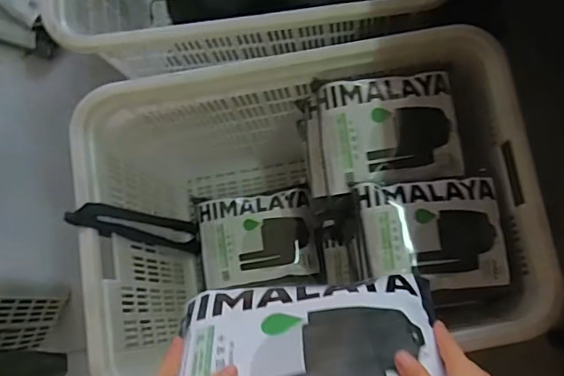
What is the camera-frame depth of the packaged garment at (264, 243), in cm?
123.2
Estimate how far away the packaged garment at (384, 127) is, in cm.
98.0
